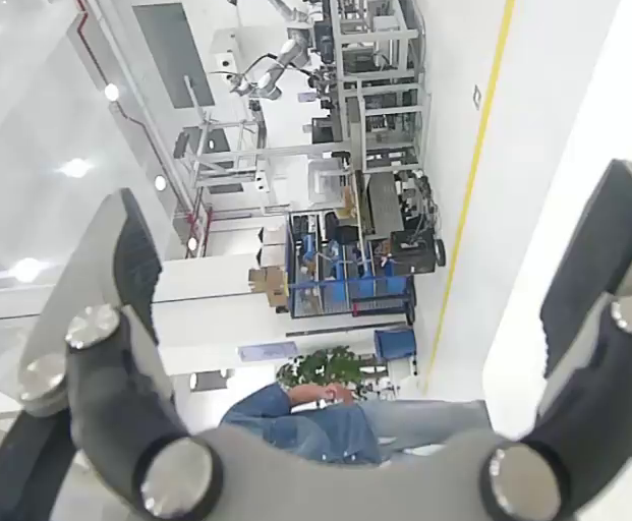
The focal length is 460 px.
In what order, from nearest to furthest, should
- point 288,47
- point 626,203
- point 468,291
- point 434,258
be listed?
point 626,203 → point 468,291 → point 288,47 → point 434,258

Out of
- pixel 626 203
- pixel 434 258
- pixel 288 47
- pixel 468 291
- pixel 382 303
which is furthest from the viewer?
pixel 382 303

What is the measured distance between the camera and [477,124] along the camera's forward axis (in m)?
2.633

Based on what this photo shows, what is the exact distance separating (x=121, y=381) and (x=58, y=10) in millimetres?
5944

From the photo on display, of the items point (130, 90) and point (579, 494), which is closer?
point (579, 494)

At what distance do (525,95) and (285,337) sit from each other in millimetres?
4522

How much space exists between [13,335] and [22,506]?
489.9 cm

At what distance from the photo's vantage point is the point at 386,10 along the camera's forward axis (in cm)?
394.1

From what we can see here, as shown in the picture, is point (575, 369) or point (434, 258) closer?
point (575, 369)

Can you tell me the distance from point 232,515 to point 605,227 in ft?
0.267

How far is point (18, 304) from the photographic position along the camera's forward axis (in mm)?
4366

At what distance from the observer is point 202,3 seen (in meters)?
5.467

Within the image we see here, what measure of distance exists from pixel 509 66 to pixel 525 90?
0.776ft

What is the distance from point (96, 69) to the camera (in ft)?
18.485

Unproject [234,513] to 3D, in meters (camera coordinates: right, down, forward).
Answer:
(-0.009, 0.029, 0.064)

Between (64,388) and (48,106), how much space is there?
581.4 cm

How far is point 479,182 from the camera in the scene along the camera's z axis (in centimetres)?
280.2

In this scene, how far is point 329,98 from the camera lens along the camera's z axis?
4558 millimetres

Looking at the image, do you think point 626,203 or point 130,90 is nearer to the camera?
point 626,203

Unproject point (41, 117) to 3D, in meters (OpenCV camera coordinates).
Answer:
(-2.867, -1.543, 4.799)

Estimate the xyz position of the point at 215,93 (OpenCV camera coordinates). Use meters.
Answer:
(-1.369, -2.319, 5.996)

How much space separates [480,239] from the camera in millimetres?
2971

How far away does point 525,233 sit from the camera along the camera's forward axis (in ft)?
7.272
